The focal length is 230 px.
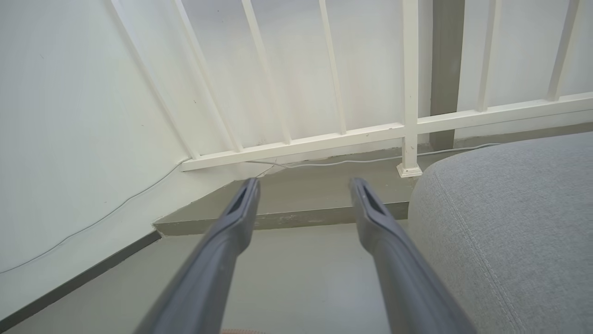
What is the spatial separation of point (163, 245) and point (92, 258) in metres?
0.251

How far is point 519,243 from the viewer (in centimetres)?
22.7

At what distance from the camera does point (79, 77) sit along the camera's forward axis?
25.93 inches

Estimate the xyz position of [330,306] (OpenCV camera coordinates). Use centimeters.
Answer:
(8.1, 34.0, 54.1)

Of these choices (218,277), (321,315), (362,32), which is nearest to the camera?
(218,277)

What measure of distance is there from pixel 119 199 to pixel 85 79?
42.0 centimetres

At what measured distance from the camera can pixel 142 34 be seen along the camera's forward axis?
71.4 centimetres

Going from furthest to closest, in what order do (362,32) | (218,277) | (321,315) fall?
1. (362,32)
2. (321,315)
3. (218,277)

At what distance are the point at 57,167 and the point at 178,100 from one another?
433mm

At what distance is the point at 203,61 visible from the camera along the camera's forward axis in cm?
68.3

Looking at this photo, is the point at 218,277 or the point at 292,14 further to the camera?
the point at 292,14

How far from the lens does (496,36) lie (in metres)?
0.540

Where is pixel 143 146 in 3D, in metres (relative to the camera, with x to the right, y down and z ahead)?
(-0.559, -0.072, 0.813)

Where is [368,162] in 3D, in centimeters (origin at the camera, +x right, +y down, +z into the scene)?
(28.1, -1.6, 88.6)

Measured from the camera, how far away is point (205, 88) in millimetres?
869

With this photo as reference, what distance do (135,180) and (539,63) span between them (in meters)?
1.364

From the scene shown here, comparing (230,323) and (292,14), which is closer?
(230,323)

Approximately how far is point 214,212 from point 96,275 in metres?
0.519

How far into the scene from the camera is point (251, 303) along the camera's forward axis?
0.601 metres

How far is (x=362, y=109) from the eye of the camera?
3.026 ft

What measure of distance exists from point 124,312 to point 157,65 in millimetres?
804

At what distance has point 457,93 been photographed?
0.787m
